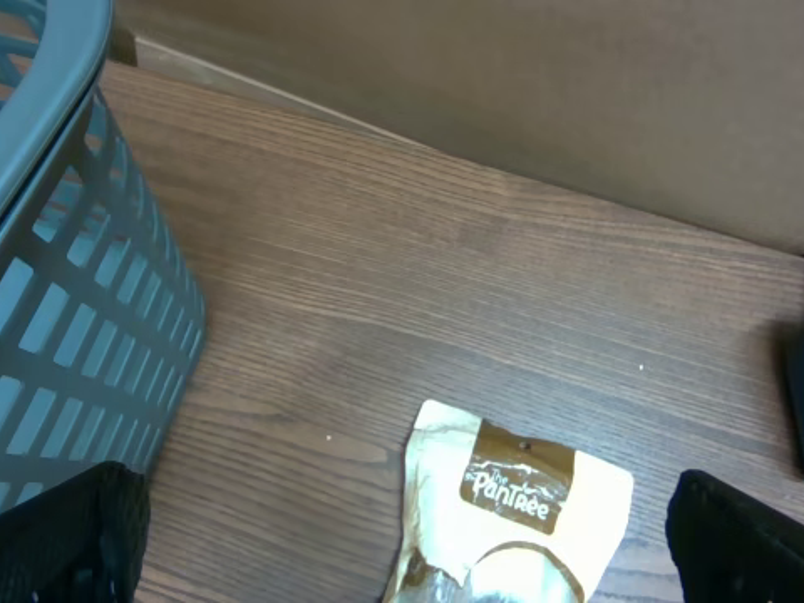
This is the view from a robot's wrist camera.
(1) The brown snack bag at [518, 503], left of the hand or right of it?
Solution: Right
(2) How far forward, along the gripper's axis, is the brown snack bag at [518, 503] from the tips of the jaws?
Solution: 192 mm
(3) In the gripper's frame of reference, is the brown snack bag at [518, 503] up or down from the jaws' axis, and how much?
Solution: 203 mm down
